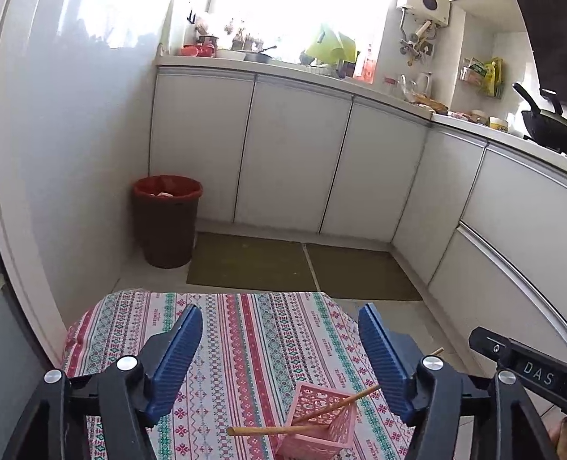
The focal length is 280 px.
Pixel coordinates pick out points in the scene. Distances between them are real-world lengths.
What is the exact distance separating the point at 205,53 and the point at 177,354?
1.224 metres

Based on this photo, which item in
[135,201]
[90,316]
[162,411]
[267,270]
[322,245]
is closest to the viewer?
[162,411]

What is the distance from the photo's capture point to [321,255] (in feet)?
4.146

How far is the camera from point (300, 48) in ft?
4.532

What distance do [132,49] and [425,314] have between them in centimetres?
142.7

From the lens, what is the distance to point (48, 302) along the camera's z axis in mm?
297

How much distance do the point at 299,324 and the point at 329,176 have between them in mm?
787

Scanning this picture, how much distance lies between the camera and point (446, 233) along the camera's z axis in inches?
37.24

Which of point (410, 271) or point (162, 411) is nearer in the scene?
point (162, 411)

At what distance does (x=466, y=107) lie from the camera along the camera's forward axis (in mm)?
1235

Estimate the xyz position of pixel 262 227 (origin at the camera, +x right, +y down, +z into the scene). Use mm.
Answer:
(-96, -9, 1248)

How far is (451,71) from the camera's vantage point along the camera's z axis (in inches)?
47.30

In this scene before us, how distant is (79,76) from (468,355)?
1.375 meters

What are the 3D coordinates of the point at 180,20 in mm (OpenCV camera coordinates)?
(-442, -910, 876)

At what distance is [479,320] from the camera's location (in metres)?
0.706

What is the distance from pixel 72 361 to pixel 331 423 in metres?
0.408

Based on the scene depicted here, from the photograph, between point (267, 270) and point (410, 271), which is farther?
point (410, 271)

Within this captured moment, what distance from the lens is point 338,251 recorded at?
4.365ft

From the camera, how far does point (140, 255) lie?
3.259 feet

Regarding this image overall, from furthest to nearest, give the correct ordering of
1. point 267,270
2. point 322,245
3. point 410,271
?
point 322,245, point 410,271, point 267,270

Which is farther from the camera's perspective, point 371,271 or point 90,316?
point 371,271

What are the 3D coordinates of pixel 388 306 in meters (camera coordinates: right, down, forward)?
(0.416, 0.302, 1.012)

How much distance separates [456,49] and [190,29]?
4.914ft
